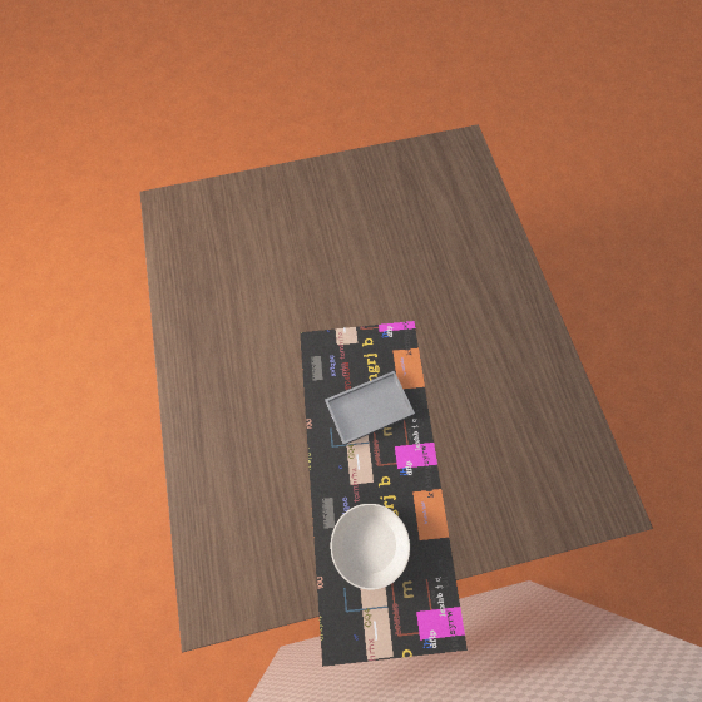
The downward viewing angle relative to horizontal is 70 deg.
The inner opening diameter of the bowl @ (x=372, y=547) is 126 mm.
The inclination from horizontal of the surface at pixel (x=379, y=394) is 0 deg.
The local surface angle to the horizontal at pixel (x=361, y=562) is 0 deg.
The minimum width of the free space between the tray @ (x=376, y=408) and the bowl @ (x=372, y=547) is 111 mm.
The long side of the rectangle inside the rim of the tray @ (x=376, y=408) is 136 mm.
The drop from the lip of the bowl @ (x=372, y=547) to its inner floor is 34 mm.
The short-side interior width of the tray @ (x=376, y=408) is 82 mm.
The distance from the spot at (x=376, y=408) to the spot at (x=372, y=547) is 243 mm.
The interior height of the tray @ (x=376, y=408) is 13 mm.
